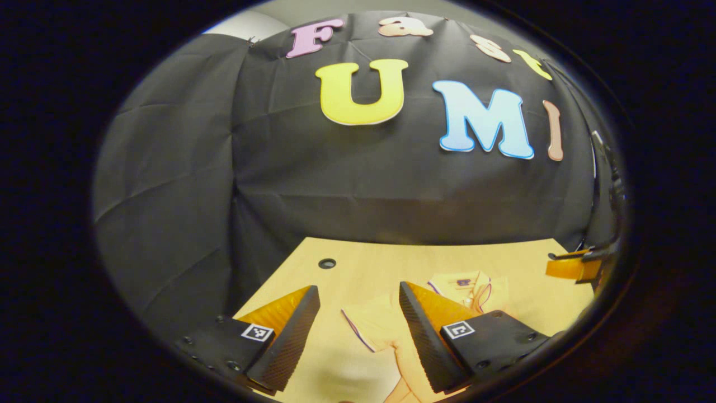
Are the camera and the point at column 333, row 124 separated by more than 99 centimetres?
no

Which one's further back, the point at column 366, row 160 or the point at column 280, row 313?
the point at column 366, row 160

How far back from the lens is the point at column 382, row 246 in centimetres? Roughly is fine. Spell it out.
sixty-four centimetres

